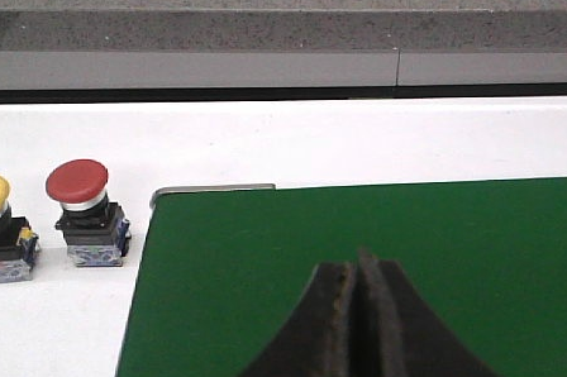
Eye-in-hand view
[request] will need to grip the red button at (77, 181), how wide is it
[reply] About 0.04 meters.
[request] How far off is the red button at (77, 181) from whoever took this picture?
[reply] Roughly 0.41 meters.
